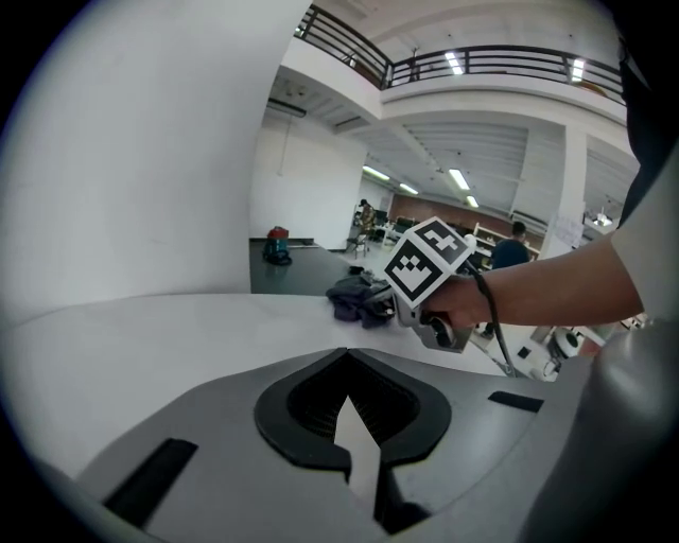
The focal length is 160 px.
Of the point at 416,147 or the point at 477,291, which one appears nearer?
the point at 477,291

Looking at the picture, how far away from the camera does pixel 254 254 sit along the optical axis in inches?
90.10

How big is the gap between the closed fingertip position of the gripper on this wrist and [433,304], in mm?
133

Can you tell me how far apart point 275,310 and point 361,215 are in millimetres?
4149

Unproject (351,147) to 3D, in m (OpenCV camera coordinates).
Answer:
(0.129, -2.673, 3.010)

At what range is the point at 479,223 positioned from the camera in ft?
14.10

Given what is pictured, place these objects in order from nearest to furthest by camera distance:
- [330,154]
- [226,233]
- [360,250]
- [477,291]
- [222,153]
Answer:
[477,291] → [222,153] → [226,233] → [330,154] → [360,250]

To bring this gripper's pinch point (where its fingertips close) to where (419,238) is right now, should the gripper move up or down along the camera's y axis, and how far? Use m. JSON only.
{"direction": "up", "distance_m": 0.088}

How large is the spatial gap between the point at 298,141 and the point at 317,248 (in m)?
2.04

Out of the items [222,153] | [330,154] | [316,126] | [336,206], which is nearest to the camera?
[222,153]

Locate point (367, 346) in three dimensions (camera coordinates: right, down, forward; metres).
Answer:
(0.035, 0.122, 0.240)

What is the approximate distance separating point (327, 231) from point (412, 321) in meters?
3.58

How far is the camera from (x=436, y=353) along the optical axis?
245 mm

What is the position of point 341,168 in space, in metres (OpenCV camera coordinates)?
(-0.100, -2.184, 3.093)

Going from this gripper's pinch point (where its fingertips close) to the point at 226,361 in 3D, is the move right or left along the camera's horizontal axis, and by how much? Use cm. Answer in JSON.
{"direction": "left", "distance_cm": 15.6}

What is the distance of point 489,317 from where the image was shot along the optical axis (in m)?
0.15

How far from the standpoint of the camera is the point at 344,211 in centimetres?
365.9

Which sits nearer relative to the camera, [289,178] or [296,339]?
[296,339]

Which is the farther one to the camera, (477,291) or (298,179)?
(298,179)

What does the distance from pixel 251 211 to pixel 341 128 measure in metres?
2.31

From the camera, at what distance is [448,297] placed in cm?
18.0

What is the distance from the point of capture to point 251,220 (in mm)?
2501

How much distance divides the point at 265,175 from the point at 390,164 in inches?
137.56

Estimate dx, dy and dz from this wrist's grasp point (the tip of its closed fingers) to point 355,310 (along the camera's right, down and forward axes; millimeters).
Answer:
(11, 22, 183)

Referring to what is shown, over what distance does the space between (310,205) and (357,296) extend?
10.402ft

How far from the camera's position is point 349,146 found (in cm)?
296.2

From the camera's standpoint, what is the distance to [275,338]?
213mm
